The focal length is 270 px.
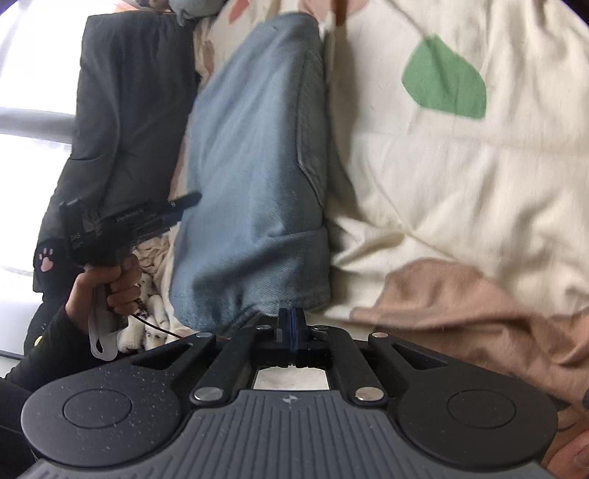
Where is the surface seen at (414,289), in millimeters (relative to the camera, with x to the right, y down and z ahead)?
(59, 19, 124)

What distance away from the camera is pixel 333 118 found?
19.2cm

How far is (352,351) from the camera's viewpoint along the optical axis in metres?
0.075

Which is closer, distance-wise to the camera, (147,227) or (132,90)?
(147,227)

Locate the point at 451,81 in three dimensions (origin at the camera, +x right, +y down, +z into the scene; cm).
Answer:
(9.0, -9.8, 11.5)

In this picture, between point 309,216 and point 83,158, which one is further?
point 83,158

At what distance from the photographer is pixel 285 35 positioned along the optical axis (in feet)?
0.572

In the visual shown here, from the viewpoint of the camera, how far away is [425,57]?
128 mm

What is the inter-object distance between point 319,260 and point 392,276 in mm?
47

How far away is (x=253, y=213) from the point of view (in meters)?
0.176

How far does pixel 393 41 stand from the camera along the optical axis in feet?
0.484

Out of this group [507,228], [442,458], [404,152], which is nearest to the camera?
[442,458]

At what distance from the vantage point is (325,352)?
0.282 ft

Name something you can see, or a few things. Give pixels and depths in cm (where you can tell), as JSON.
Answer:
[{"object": "jeans", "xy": [250, 165]}, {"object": "black garment", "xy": [124, 110], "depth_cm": 58.4}]

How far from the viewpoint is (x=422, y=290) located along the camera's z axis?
12.1cm

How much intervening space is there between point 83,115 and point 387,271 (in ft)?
2.954

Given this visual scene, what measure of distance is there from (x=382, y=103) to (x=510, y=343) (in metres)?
0.159

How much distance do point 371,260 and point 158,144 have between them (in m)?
0.750
